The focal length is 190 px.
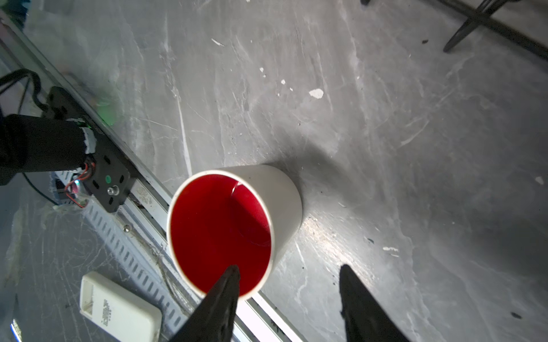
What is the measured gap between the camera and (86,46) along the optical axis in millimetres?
274

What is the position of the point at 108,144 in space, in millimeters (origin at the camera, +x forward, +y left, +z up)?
(257, 239, 26)

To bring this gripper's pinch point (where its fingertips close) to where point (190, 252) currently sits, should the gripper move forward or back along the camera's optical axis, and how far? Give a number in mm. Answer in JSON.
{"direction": "forward", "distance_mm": 51}

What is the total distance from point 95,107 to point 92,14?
0.119m

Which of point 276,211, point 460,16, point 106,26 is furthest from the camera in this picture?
point 106,26

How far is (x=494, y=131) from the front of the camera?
0.475 ft

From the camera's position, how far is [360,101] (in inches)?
6.73

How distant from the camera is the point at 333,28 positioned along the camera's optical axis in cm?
17.5

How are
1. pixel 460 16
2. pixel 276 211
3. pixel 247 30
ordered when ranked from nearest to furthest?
pixel 276 211
pixel 460 16
pixel 247 30

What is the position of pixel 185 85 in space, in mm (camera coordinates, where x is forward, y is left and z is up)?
(226, 120, 89)

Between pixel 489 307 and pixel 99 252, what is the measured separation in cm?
44.3

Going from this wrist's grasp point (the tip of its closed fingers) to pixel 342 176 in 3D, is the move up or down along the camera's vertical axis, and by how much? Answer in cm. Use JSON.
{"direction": "up", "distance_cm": 4.0}

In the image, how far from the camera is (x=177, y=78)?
0.752ft

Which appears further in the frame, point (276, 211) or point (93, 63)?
point (93, 63)

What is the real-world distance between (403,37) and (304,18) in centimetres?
8.9

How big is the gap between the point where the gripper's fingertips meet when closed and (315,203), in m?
0.098

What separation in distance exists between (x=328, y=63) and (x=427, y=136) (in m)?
0.104

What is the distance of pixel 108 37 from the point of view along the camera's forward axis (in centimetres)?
26.0

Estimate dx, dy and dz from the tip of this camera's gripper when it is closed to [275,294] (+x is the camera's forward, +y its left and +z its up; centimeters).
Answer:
(11.0, 1.1, -7.9)

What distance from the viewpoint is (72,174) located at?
27.0 cm

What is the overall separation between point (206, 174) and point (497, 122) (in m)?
0.214

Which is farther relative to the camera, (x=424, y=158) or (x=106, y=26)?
(x=106, y=26)

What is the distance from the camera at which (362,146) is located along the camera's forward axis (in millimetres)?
172

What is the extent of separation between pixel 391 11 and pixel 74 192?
438 millimetres

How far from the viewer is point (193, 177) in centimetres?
12.8

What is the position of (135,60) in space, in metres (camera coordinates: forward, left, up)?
(0.248, 0.196, 0.126)

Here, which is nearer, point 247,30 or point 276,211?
point 276,211
